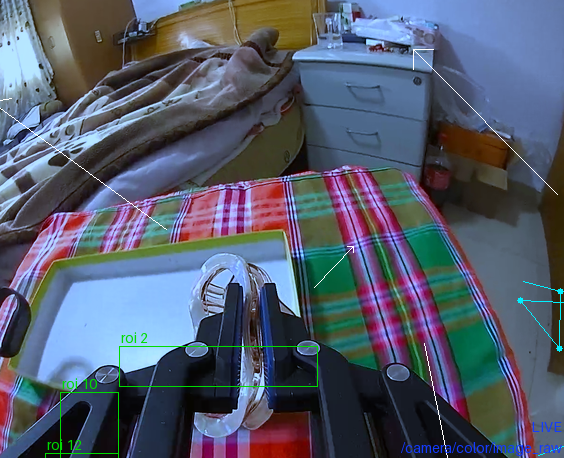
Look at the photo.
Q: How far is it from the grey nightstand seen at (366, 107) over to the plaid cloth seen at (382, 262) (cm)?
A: I get 62.6 centimetres.
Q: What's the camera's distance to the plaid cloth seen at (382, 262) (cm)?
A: I'd estimate 26.4 centimetres.
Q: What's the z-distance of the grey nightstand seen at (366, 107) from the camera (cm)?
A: About 74.5 centimetres from the camera.
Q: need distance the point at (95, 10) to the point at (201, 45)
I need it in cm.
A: Best guess: 99.1 centimetres.
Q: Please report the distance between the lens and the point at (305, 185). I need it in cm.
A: The depth is 36.2 centimetres.
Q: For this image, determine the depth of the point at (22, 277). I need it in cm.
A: It's about 28.1 centimetres away.
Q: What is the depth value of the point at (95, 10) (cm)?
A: It's about 120.9 centimetres away.
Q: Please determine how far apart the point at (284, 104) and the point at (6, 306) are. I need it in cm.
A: About 87.5 centimetres apart.
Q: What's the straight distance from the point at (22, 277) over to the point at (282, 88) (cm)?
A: About 82.5 centimetres, straight-line.
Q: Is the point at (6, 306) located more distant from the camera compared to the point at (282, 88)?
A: Nope.
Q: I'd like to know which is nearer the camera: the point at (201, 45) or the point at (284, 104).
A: Looks like the point at (284, 104).
